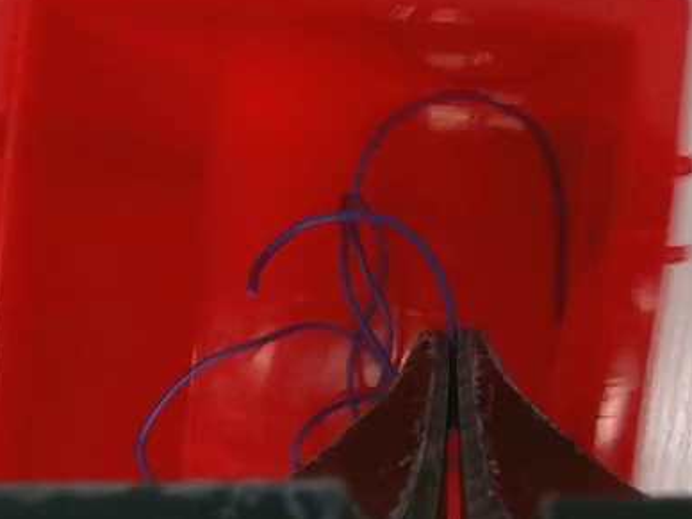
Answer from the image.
[request] Guess how far pixel column 255, row 368 is from the lens.
A) 14.0 centimeters
B) 9.4 centimeters
C) 6.3 centimeters
D) 20.9 centimeters
[reply] D)
[request] Guess how far pixel column 148, row 391 is from the lens.
A) 30.3 centimeters
B) 13.5 centimeters
C) 20.2 centimeters
D) 45.4 centimeters
[reply] C)
[request] Guess how far pixel column 420, row 252 is from the lens.
A) 30.6 centimeters
B) 8.0 centimeters
C) 19.6 centimeters
D) 12.6 centimeters
[reply] C)
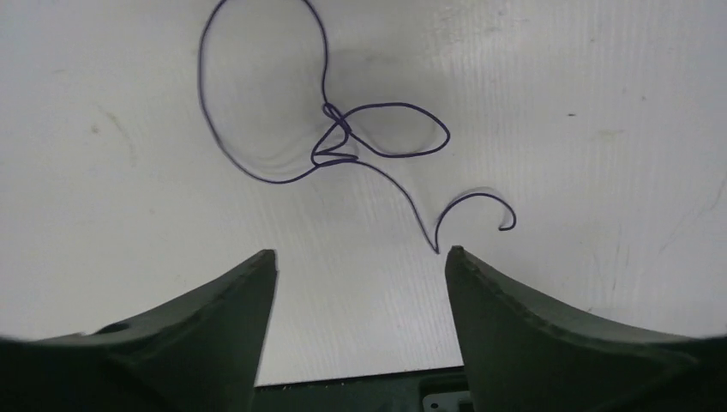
[request] Guess how far pixel column 447, row 278 is from the lens.
A) 14.7 centimeters
B) 24.5 centimeters
[reply] A)
[request] Guess how far pixel column 453, row 61 is from the lens.
A) 19.8 centimeters
B) 9.2 centimeters
[reply] A)
[request] Guess how far pixel column 572, row 213 is from the lens.
A) 22.7 centimeters
B) 11.0 centimeters
[reply] A)
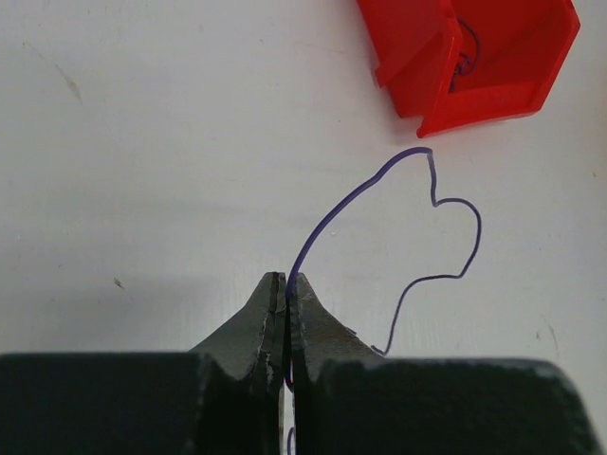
[request] Guess how far pixel column 476, row 282 is from the lens.
A) 90.8 centimeters
B) 52.7 centimeters
C) 156.4 centimeters
D) 30.6 centimeters
[reply] D)
[request] Guess how far pixel column 55, row 240 is from the lens.
A) 21.3 centimeters
B) 8.9 centimeters
C) 33.1 centimeters
D) 13.8 centimeters
[reply] A)
[request] Guess how far pixel column 511, row 376 is from the lens.
A) 2.3 centimeters
B) 3.3 centimeters
[reply] B)
